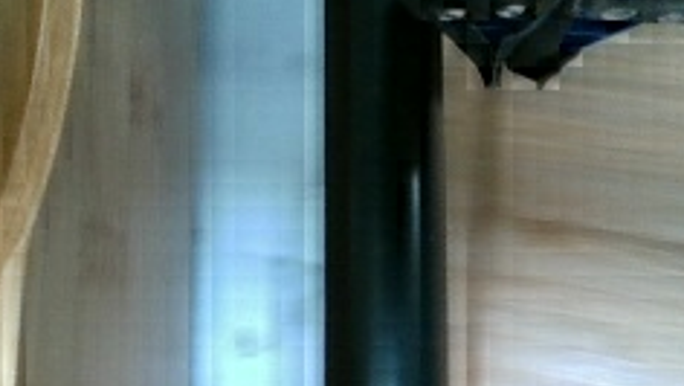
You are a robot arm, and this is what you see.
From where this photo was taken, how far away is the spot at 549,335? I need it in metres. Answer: It's 0.203 metres away.
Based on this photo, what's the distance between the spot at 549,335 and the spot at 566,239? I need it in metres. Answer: Around 0.023 metres, point to point.
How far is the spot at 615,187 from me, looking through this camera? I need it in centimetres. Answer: Roughly 20.9 centimetres from the viewpoint.
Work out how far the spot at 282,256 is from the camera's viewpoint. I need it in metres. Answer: Its depth is about 0.217 metres.
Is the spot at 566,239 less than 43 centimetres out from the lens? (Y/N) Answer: Y
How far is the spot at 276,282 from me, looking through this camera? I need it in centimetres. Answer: The depth is 21.6 centimetres.
